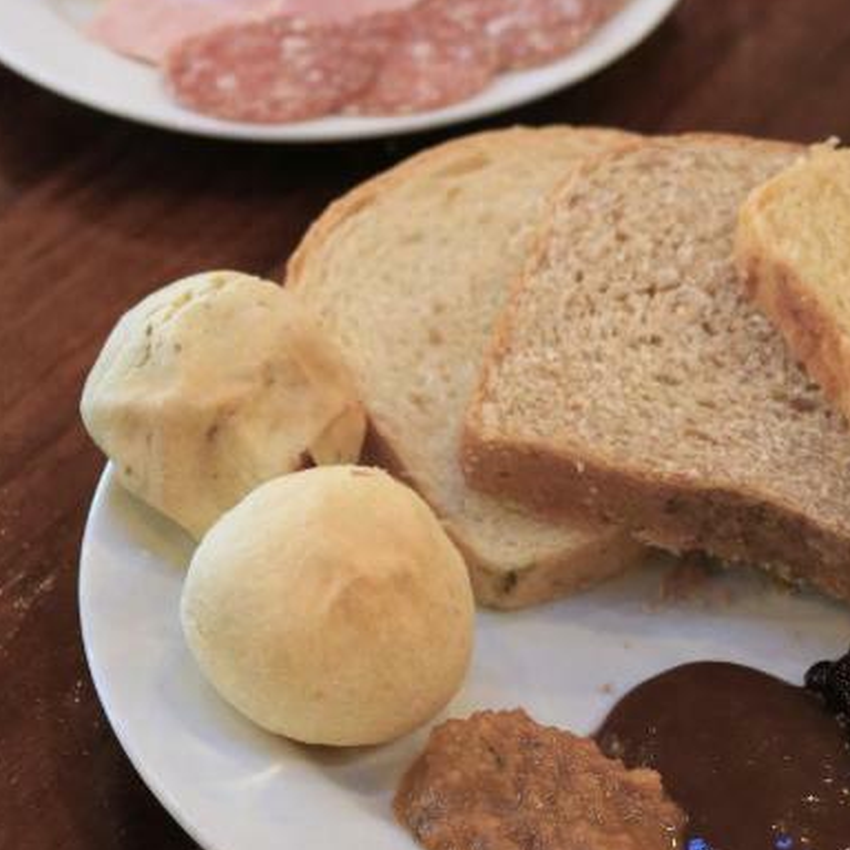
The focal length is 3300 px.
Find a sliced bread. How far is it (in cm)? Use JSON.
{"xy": [441, 326], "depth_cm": 74.9}
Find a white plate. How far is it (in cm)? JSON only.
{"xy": [138, 91], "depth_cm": 81.9}
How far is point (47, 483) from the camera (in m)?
0.72
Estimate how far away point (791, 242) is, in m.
0.72
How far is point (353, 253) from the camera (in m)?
0.76
